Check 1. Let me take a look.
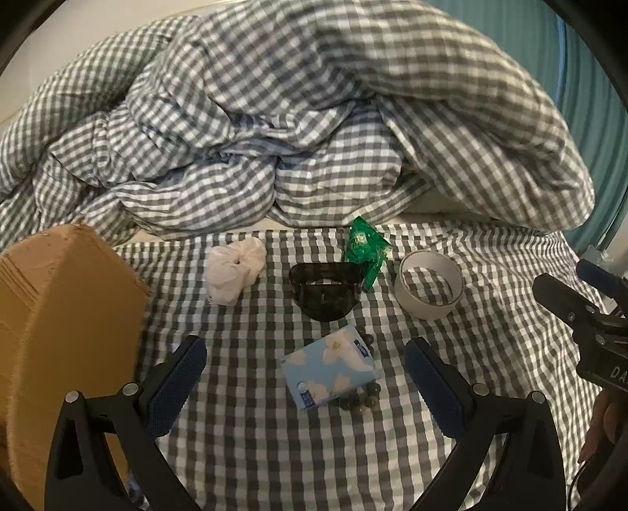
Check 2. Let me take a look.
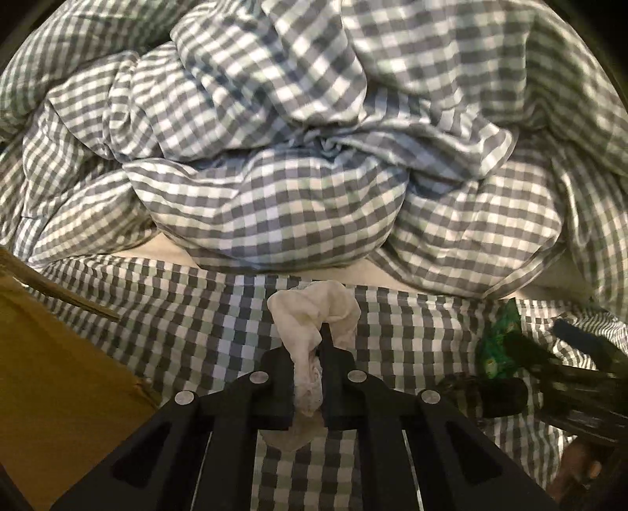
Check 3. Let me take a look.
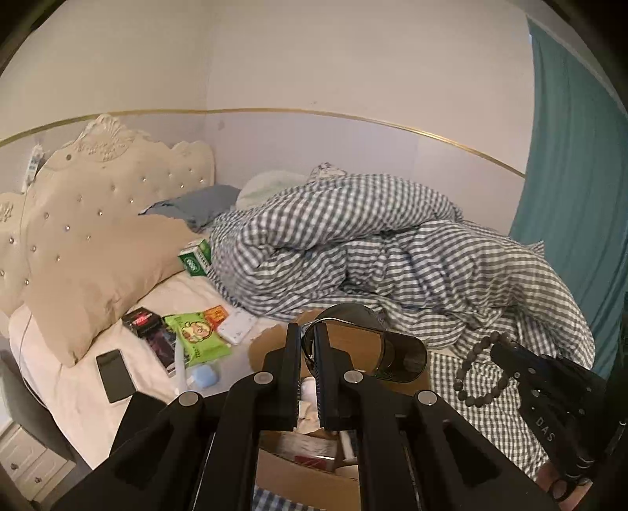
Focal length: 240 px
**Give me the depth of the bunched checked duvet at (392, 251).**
57.9 cm.

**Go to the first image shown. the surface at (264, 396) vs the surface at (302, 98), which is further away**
The surface at (302, 98), I'd say.

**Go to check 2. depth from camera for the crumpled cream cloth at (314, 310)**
About 11.0 cm from the camera.

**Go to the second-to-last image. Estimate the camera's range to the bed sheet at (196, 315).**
That's 18.1 cm.

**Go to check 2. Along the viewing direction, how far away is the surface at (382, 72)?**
Looks like 11.0 cm.

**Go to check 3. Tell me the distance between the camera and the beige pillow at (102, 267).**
I'd estimate 51.5 cm.

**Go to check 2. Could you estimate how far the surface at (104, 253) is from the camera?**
Estimated at 21.3 cm.

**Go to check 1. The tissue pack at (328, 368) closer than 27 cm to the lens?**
yes

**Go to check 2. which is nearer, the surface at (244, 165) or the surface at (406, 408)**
Looks like the surface at (406, 408).

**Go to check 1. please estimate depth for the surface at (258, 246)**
Looks like 28.8 cm.

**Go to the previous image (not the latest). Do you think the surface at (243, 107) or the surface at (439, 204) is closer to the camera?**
The closer one is the surface at (243, 107).

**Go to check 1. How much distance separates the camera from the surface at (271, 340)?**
Approximately 23.4 cm.

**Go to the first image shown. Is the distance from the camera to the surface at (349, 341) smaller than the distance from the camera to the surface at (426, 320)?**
yes

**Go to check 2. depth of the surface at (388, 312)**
18.5 cm.

